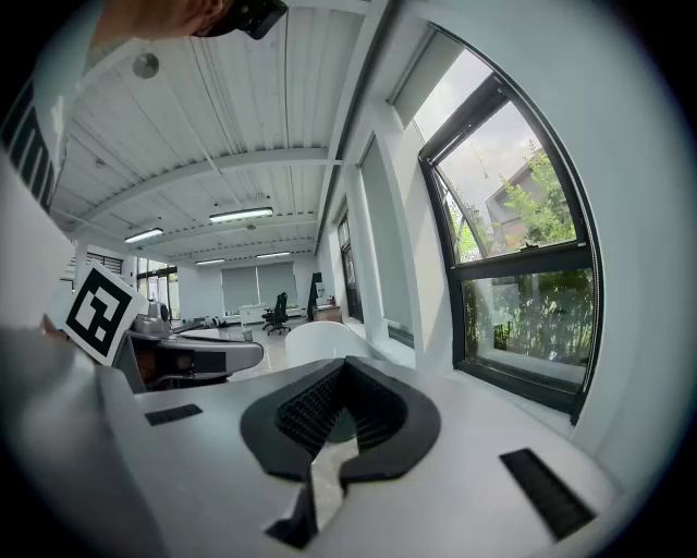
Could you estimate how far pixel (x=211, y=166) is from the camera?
approx. 160.1 centimetres

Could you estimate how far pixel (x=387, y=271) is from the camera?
approx. 173.7 centimetres

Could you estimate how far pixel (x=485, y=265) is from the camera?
approx. 74.7 centimetres

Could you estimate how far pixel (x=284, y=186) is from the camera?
approx. 273.3 centimetres

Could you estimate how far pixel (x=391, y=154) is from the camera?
approx. 97.6 centimetres

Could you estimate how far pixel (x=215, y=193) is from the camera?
approx. 239.1 centimetres

